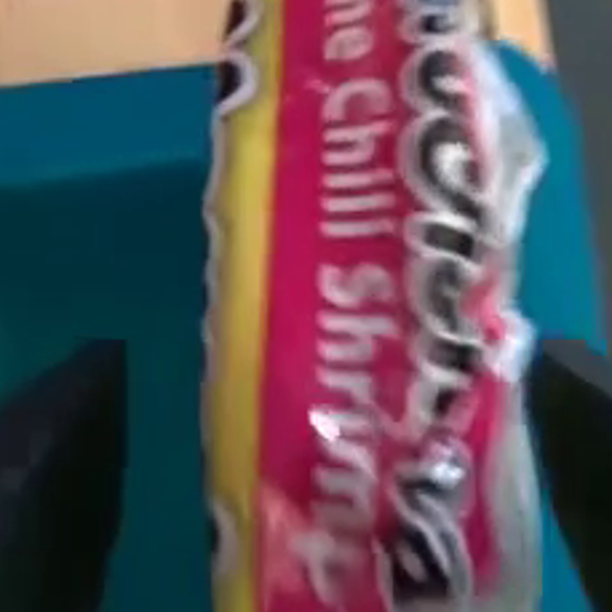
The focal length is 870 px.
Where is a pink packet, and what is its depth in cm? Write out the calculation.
Location: (364, 279)
Opposite edges: (207, 268), (514, 268)
Size in the image = 514 - 207 = 307 px
Actual size ≈ 3.2 cm
Depth = focal length * actual size / size in the image = 870 * 3.2 / 307 = 9.1 cm
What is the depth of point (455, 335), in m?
0.086
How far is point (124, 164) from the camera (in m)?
0.190
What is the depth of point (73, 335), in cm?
18.9
